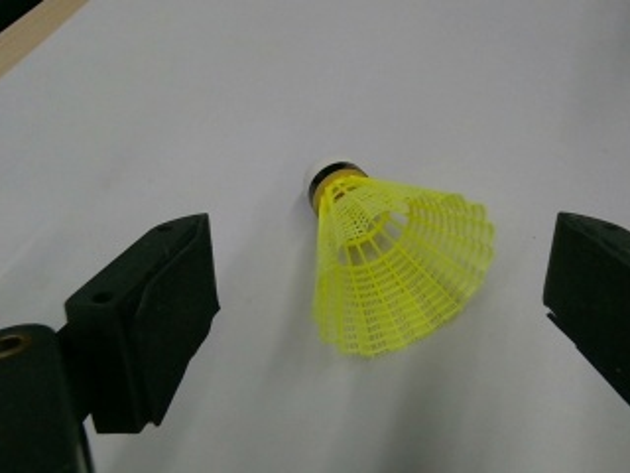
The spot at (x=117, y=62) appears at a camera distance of 11.4 inches.
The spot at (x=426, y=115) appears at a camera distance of 8.5 inches.
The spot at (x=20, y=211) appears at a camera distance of 8.9 inches.
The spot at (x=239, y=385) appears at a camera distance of 6.2 inches.
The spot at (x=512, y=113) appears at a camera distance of 8.2 inches.
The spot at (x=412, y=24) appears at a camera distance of 10.3 inches.
